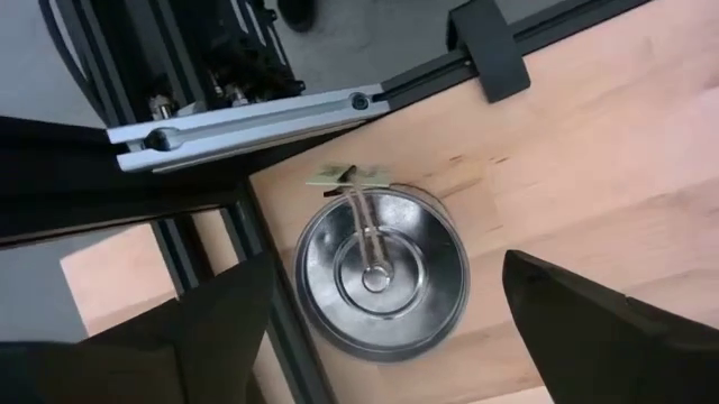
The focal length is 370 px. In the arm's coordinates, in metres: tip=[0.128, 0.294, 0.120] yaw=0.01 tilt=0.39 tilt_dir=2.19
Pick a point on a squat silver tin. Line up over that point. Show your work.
Squat silver tin: at (382, 269)
Going straight down, the gripper lands at: (406, 244)
Offset right in the image ≈ -0.010 m
Offset up in the image ≈ -0.010 m
Image right, in the arm's axes = (cos(yaw), sin(yaw)) = (cos(0.01), sin(0.01)) = (1.000, 0.010)
Image up, in the arm's axes = (-sin(yaw), cos(yaw)) = (-0.010, 1.000)
Move = offset right · image right + offset up · image up = -0.010 · (1.000, 0.010) + (-0.010) · (-0.010, 1.000) = (-0.010, -0.010) m
Goal = tip + move = (0.128, 0.294) + (-0.010, -0.010) = (0.118, 0.284) m
Length of the move = √((-0.010)² + (-0.010)²) = 0.014 m
Lined up already (within 0.02 m)? 0.014 < 0.02, so yes
